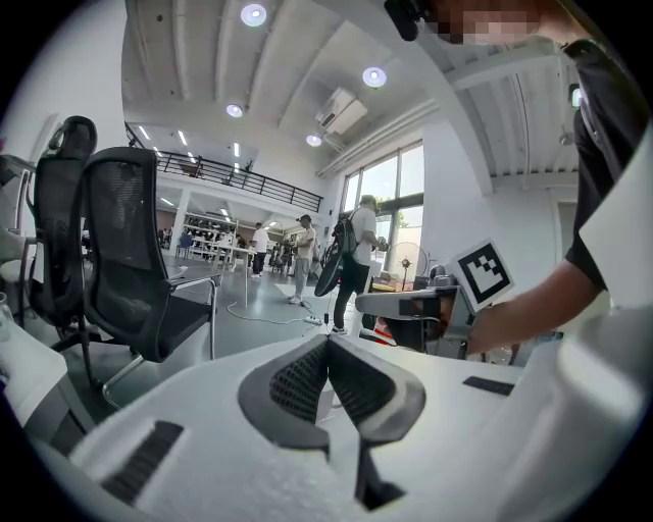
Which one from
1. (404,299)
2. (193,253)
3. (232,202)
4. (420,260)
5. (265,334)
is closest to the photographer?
(404,299)

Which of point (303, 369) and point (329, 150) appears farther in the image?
point (329, 150)

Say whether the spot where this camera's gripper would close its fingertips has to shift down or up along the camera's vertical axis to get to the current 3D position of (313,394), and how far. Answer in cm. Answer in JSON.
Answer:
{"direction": "down", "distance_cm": 3.8}

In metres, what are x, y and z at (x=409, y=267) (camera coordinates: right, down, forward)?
(1.830, 0.181, 3.133)

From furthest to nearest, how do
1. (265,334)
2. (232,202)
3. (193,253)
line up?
(232,202) → (193,253) → (265,334)

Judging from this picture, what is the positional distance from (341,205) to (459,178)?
12.951 feet

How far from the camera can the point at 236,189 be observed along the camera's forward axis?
14.721ft

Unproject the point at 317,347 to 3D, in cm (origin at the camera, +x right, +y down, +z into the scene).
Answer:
(-0.5, 5.5, 8.9)

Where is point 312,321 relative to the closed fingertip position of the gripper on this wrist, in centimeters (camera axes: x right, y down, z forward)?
(-17.5, 73.3, 174.8)

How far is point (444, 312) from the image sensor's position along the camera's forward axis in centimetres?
14.7

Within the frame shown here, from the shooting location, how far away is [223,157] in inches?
165.31

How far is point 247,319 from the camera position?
5.045 feet

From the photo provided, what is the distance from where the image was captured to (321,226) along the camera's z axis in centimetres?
596.6

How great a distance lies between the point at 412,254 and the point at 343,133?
4548 millimetres

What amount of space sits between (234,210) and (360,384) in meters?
6.397

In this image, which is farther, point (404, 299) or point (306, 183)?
point (306, 183)

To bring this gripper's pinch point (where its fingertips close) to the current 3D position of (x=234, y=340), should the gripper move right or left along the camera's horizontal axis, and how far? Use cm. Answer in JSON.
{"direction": "left", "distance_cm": 78.0}

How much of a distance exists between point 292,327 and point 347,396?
171.2 cm

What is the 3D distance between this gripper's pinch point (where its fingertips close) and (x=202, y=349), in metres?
1.325

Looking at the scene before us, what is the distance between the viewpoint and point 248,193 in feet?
15.503

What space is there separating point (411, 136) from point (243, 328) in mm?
5266

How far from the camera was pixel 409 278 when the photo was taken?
308.1cm

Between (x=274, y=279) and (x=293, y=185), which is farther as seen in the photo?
(x=293, y=185)

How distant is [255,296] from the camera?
242.0 cm

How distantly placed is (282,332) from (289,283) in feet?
8.750

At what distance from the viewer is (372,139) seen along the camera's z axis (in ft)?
12.310

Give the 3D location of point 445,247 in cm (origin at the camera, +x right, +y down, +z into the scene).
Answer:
(210.5, -21.5, 232.2)
